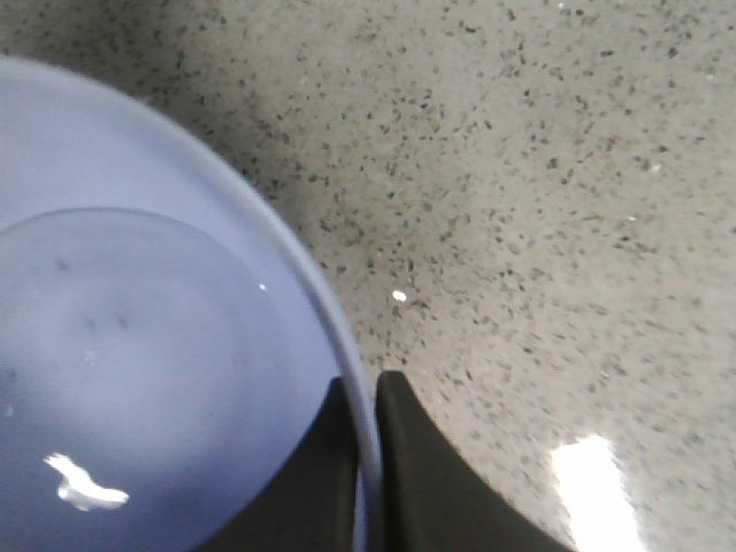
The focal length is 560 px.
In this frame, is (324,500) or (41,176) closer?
(324,500)

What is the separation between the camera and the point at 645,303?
0.571 feet

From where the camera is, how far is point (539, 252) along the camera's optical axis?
17.3cm

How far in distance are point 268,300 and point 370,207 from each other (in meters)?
0.043

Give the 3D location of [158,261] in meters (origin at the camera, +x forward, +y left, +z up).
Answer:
(0.154, 0.058, 0.001)

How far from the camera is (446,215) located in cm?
17.3

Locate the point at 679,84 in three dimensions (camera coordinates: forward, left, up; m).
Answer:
(0.173, -0.093, 0.055)

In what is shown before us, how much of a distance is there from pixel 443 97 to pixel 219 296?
0.089 metres

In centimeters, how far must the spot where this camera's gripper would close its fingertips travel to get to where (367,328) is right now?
5.8

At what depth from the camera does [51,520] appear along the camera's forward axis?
0.153 meters

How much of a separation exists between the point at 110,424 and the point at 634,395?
15.4 cm

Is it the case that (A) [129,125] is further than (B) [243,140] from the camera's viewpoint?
No

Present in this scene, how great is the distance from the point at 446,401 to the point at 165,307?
88 mm

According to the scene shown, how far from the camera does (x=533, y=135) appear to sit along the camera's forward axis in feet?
0.567

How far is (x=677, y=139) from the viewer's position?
0.173 metres

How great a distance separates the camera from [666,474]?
17.5cm

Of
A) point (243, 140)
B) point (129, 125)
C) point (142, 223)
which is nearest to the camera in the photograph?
point (129, 125)

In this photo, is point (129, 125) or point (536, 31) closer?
point (129, 125)

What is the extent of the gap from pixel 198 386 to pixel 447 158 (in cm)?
9.9

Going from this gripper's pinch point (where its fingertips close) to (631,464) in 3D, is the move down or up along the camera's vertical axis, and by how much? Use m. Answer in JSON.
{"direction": "down", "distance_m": 0.030}

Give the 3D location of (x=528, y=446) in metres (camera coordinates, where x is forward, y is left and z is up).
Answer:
(0.175, -0.048, -0.056)

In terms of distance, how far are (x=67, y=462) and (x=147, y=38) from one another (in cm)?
12.4

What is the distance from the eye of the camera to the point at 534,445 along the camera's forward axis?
175 millimetres

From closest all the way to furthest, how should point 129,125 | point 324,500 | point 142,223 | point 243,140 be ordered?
point 324,500 → point 129,125 → point 142,223 → point 243,140

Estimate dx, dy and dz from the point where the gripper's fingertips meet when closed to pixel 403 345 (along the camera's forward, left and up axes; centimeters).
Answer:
(5.6, -0.9, 0.7)

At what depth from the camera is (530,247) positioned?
0.173m

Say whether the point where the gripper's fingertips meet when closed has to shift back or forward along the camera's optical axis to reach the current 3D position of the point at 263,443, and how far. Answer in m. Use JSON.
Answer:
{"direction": "forward", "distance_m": 0.037}
